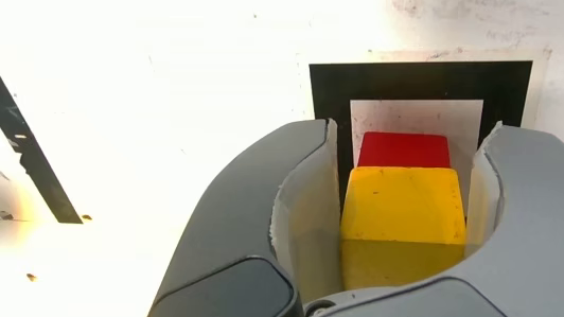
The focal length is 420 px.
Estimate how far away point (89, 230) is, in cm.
28.3
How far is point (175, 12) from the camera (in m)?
0.187
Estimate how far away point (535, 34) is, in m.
0.169
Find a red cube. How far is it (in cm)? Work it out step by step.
Position in the image: (403, 148)
Endpoints: (361, 149), (449, 150)
Size in pixels = √((449 − 361)² + (150 − 149)²) = 88 px
True size ≈ 4.1 cm
Distance = focal length × true size ÷ size in pixels = 420 × 4.1 ÷ 88 = 19.6 cm
